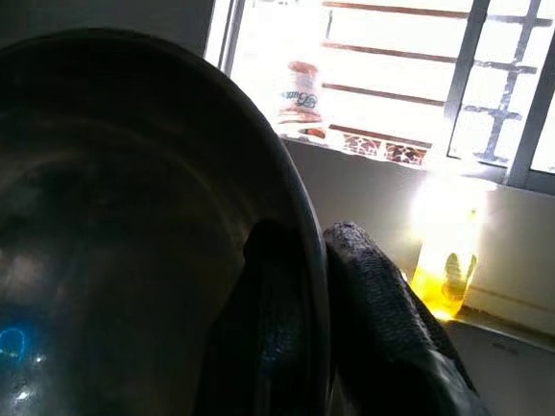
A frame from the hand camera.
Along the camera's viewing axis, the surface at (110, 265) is 135 mm out.
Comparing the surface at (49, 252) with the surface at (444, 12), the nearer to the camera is the surface at (49, 252).
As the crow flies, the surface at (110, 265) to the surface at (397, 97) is 846 mm.
